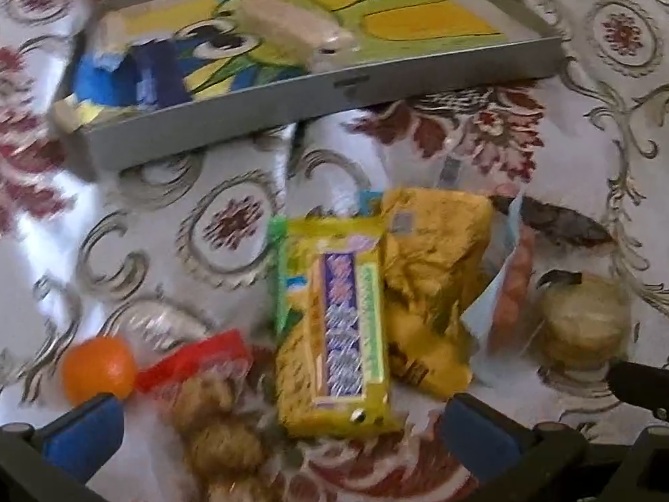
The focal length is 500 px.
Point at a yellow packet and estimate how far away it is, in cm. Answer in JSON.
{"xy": [330, 356], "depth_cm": 22.4}
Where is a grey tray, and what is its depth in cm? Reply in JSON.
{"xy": [529, 54], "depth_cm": 31.1}
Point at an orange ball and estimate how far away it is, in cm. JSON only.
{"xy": [97, 366], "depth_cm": 21.7}
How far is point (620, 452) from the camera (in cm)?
7.8
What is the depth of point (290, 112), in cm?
30.7
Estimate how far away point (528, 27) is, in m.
0.345
